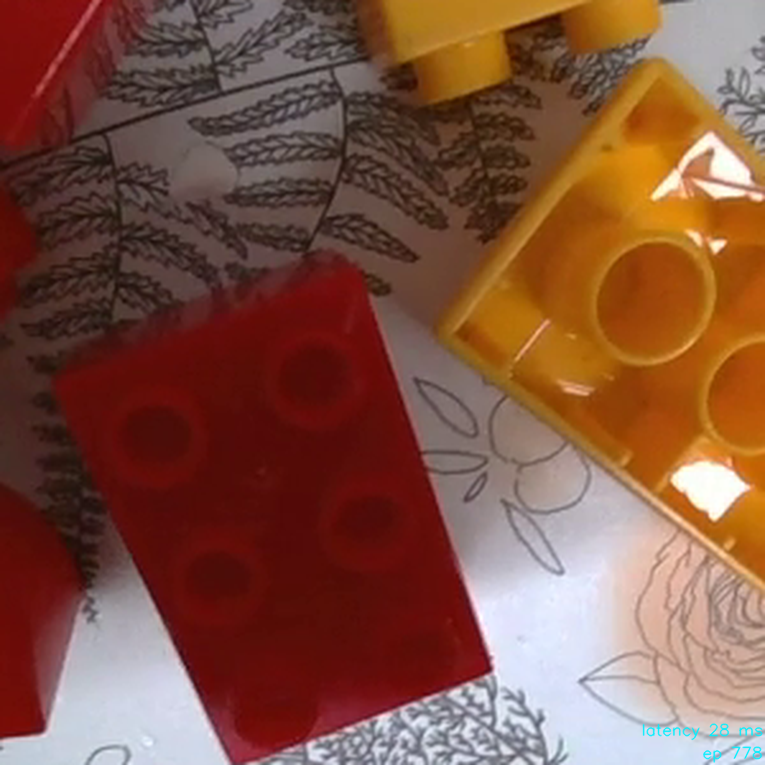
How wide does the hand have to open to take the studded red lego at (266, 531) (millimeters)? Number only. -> 31
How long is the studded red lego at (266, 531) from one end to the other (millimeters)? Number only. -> 47
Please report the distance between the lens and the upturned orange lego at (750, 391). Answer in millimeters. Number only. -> 103
